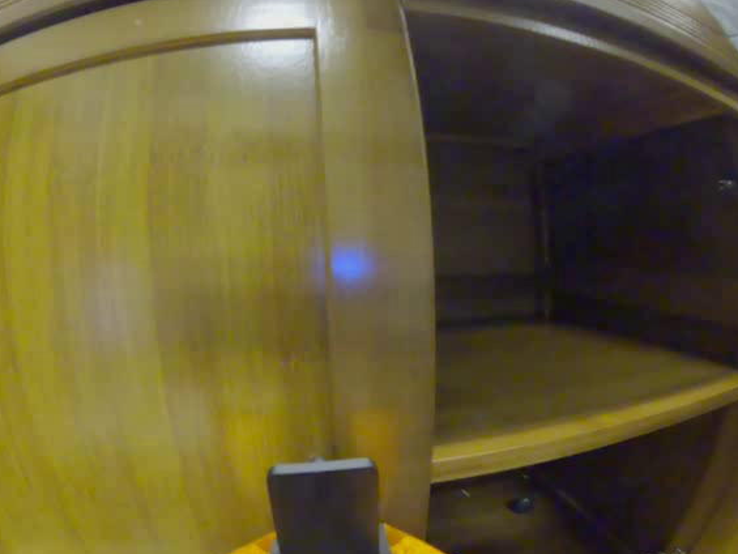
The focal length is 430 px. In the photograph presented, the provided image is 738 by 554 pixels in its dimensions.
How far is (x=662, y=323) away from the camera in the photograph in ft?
1.058

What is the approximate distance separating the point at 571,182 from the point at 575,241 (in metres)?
0.083

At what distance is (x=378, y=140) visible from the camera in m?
0.126

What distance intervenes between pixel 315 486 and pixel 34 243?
0.127 m

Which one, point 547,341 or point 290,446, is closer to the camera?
point 290,446

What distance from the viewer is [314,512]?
0.092 m

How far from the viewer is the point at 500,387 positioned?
25.7 centimetres

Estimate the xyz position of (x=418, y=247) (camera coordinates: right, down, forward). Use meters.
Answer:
(0.016, -0.011, 0.129)

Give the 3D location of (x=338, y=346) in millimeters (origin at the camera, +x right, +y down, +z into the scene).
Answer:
(-9, 24, 125)

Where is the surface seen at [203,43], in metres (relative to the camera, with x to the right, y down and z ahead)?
(-0.054, -0.096, 0.118)

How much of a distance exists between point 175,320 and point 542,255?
1.717 ft

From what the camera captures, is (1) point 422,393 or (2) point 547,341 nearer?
(1) point 422,393

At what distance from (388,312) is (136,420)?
0.315 feet

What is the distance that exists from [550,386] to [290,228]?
215 millimetres

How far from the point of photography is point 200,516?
12.5cm

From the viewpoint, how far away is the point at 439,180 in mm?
521

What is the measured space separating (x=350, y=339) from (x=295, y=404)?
0.034 metres

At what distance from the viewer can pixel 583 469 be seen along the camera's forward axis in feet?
1.401

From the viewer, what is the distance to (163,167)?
0.388ft

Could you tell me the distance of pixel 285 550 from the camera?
0.090 metres

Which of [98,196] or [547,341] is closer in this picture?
[98,196]
